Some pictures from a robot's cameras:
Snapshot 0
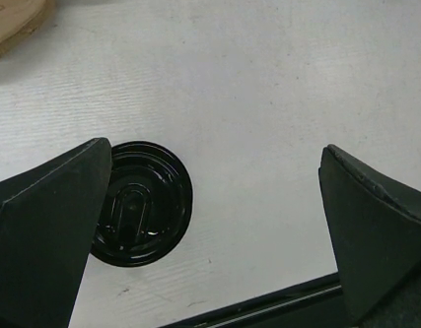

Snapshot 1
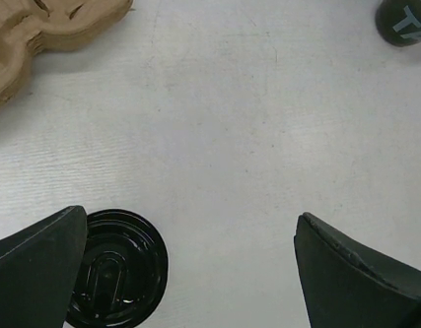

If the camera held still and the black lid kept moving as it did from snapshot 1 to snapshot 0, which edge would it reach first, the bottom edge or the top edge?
The top edge
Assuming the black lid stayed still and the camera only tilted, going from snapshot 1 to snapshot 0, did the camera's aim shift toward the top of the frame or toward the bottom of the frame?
Toward the bottom of the frame
